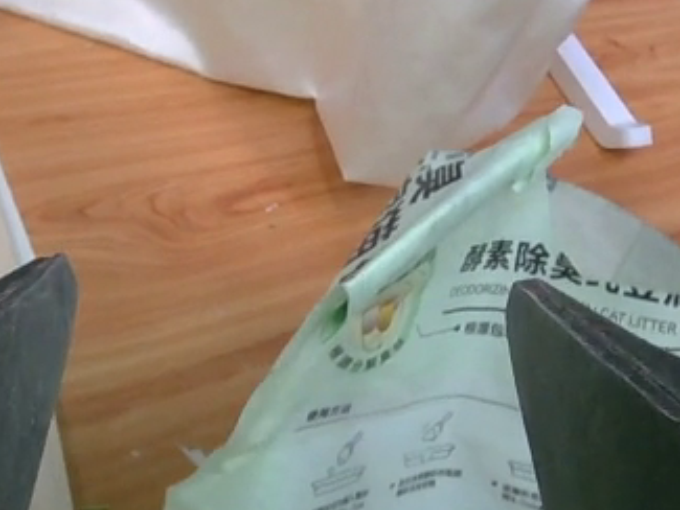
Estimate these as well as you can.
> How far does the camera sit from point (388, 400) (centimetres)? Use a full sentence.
The camera sees point (388, 400) at a depth of 27.7cm.
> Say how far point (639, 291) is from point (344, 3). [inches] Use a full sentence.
Going straight from point (639, 291) to point (344, 3) covers 10.5in.
